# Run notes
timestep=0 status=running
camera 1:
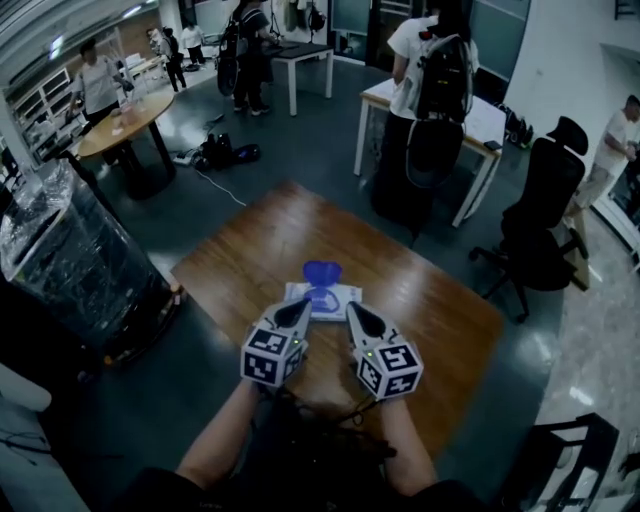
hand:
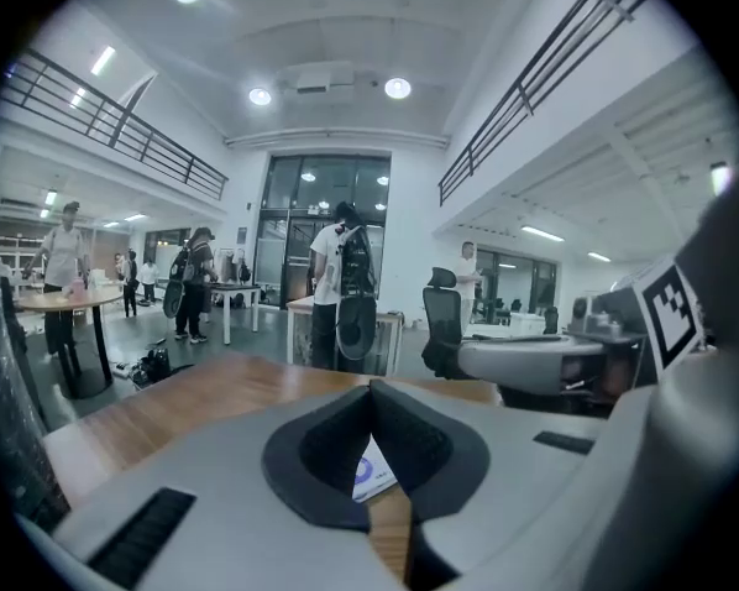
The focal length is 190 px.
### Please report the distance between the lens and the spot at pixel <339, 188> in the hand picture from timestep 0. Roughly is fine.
4.5 m

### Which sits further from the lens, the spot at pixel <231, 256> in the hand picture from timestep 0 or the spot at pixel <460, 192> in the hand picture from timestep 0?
the spot at pixel <231, 256> in the hand picture from timestep 0

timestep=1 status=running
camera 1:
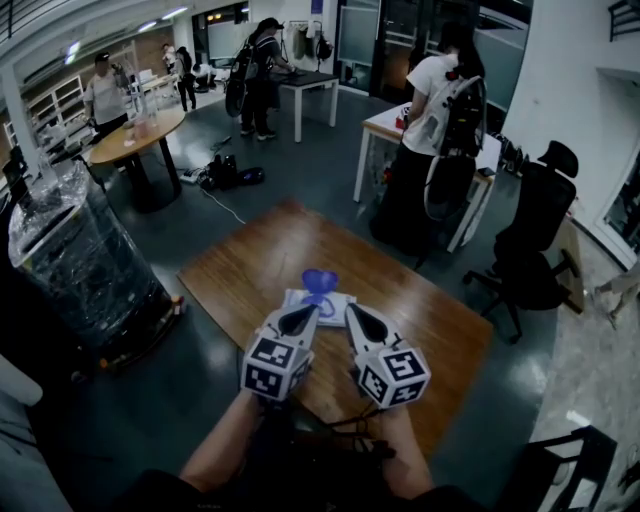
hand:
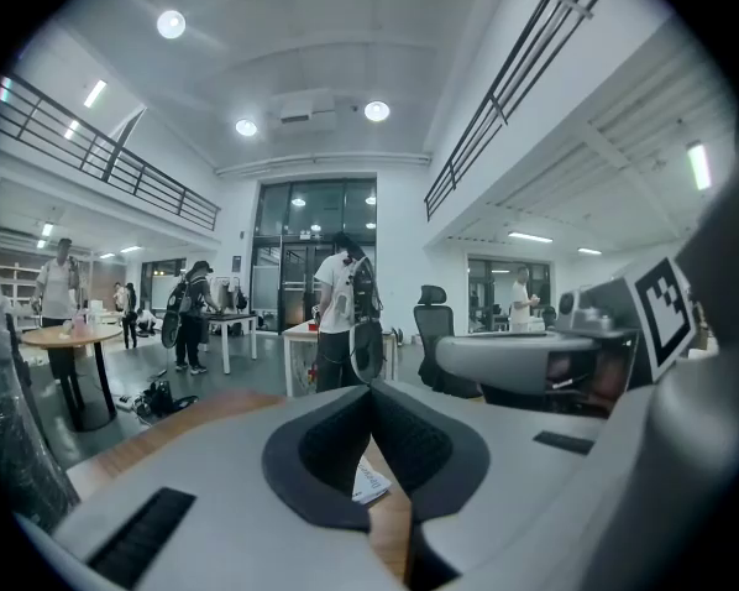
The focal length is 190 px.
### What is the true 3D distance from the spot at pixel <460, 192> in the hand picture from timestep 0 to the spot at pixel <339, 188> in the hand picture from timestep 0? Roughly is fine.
3.0 m

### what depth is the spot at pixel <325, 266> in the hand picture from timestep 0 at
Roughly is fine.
1.3 m

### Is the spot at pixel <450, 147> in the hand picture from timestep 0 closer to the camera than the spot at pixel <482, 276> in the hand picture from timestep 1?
yes

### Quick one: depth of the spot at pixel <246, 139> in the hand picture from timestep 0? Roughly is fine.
3.6 m

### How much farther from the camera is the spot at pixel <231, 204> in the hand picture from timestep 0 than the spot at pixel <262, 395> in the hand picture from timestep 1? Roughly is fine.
3.5 m

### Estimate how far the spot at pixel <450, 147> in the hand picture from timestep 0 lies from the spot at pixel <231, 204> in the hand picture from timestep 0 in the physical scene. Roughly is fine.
5.8 m

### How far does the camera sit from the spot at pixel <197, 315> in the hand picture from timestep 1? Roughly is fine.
1.8 m

